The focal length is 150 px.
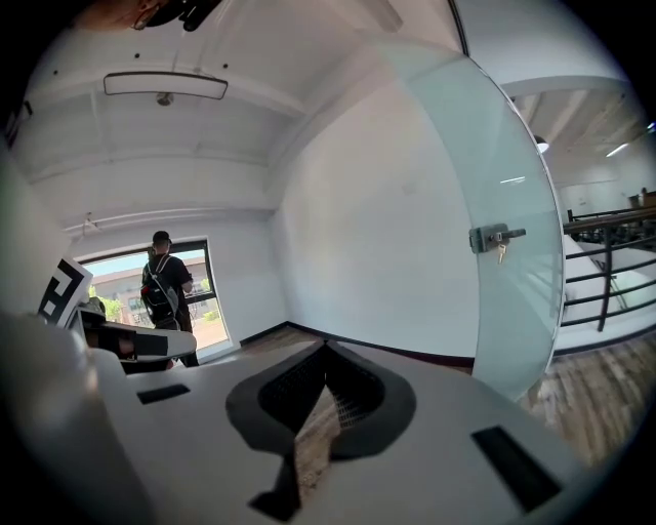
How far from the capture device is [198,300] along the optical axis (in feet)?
6.38

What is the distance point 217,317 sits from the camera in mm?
2102

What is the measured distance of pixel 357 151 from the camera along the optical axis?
47.72 inches

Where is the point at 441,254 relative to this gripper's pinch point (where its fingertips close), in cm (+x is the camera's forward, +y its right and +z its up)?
(83.8, 80.1, 11.2)

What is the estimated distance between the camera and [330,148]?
1.40m

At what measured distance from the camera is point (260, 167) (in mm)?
2386

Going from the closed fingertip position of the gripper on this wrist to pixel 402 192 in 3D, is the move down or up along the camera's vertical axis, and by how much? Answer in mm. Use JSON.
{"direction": "up", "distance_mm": 591}

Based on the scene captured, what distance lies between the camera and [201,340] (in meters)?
1.87

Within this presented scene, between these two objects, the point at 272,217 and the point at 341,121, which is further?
the point at 272,217

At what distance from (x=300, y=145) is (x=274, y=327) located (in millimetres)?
2810

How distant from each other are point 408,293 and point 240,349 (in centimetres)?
240.3

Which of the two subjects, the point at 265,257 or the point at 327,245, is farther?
the point at 265,257

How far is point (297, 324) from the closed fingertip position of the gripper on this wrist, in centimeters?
259.9

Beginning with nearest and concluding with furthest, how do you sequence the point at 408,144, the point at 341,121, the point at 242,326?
the point at 408,144 → the point at 341,121 → the point at 242,326

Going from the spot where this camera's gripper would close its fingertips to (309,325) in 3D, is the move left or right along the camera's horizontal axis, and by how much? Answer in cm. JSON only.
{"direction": "left", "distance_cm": 28.0}

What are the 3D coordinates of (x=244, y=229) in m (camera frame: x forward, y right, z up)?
(2.303, -1.353, 0.552)

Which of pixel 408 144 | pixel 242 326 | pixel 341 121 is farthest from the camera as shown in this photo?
pixel 242 326

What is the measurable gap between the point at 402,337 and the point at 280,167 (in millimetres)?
2661

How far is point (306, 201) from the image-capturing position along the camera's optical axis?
5.833 feet

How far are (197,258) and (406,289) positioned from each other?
282.2 centimetres

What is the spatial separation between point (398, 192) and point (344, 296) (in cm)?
112.9

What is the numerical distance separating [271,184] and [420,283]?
2.51 metres

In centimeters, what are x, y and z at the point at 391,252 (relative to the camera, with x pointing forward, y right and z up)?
(120.9, 51.4, 8.5)

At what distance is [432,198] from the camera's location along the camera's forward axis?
2.996 ft

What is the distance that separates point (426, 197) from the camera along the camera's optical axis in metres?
0.94

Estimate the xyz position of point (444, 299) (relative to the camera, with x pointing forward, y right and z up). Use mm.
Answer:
(970, 857, -271)

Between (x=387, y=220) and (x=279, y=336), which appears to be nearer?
(x=387, y=220)
